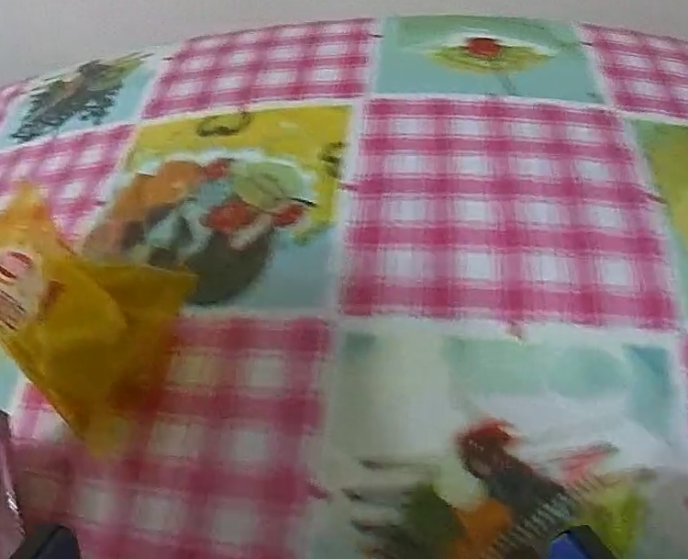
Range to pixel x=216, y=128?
27.4 centimetres
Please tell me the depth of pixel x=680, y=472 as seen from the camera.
14.7 centimetres
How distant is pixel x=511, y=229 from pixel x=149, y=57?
25.9 centimetres
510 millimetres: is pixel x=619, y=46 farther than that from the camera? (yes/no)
No
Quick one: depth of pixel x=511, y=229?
21.0 centimetres
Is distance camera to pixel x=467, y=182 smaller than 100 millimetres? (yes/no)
No
